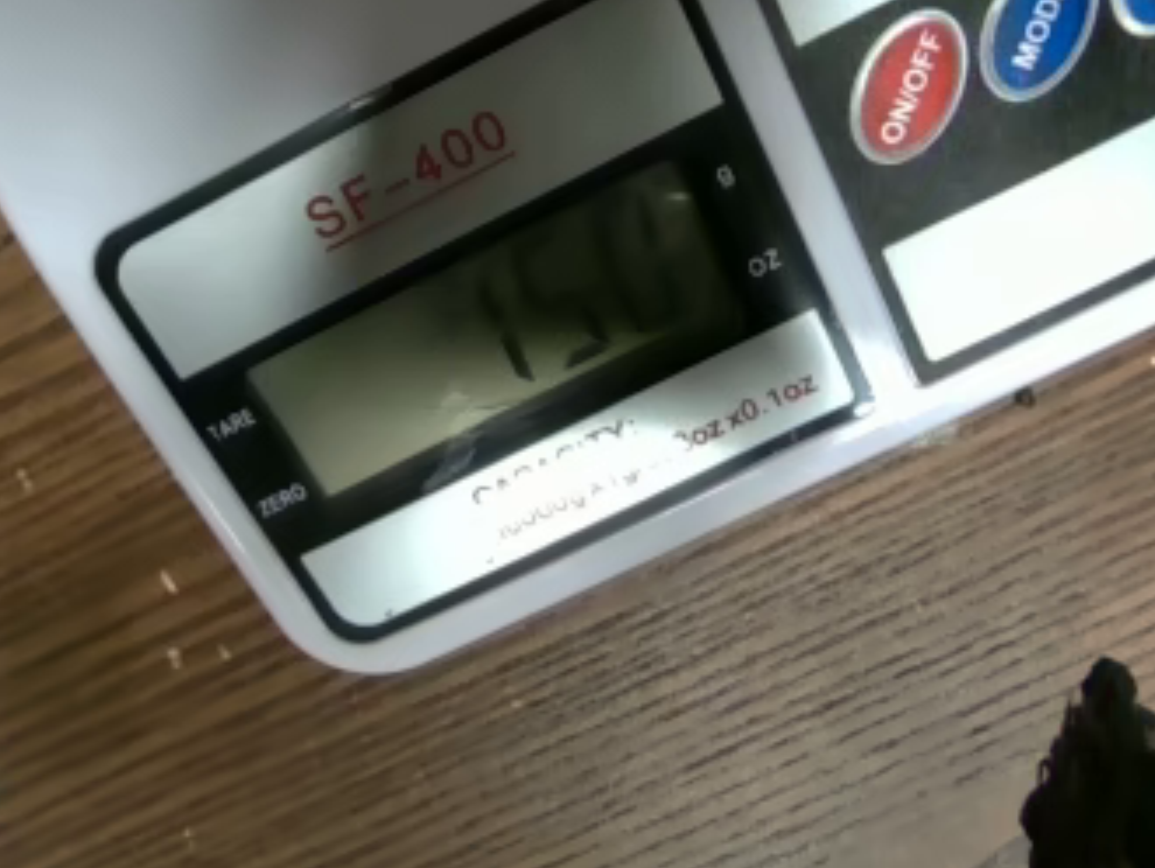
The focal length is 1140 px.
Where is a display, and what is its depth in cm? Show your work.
Pixel: (600, 281)
Endpoints: (290, 441), (708, 244)
Size in pixels = √((708 - 290)² + (441 - 244)²) = 462 px
Physical size ≈ 5.1 cm
Distance from the camera = focal length × physical size / size in pixels = 1140 × 5.1 / 462 = 12.6 cm
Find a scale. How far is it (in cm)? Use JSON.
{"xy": [614, 96], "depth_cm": 11.5}
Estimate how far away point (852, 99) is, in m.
0.116
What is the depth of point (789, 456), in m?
0.129
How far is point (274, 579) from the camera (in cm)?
13.2
